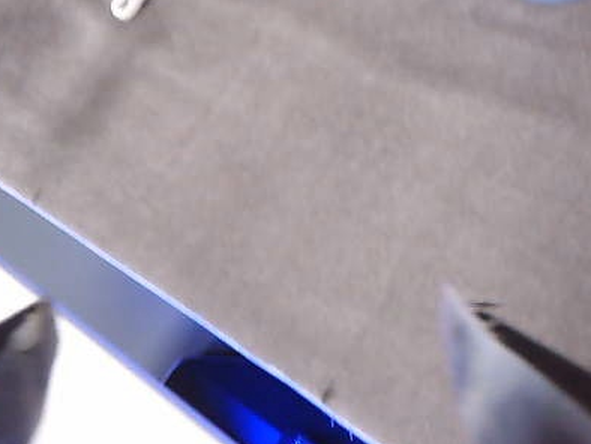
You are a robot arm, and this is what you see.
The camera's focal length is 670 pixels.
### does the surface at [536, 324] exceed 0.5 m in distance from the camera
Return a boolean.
False

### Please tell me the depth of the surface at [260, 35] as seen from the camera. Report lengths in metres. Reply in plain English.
Around 0.398 m.

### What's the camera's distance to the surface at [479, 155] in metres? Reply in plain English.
The camera is 0.341 m from the surface at [479, 155].

